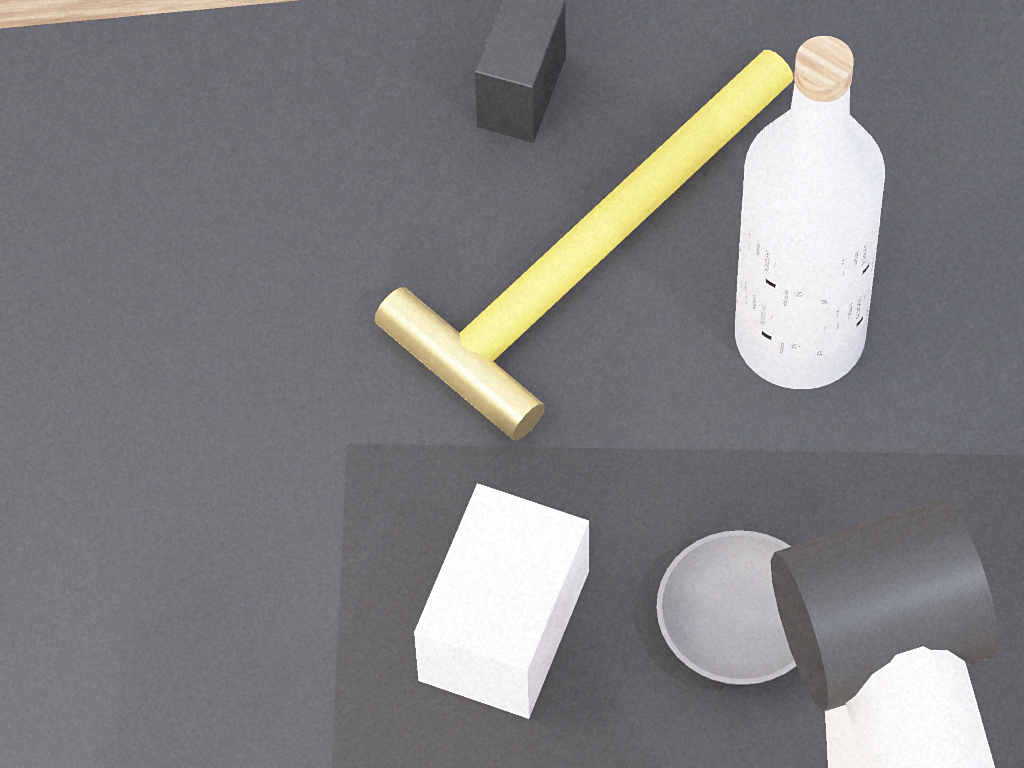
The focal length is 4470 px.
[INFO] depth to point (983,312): 2.59 metres.
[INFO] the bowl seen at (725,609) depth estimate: 2.50 metres.
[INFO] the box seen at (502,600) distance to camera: 2.43 metres.
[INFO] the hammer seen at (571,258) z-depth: 2.58 metres.
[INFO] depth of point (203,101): 2.66 metres.
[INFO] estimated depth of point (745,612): 2.50 metres.
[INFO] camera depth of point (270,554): 2.53 metres.
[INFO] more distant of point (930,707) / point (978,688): Point (978,688).
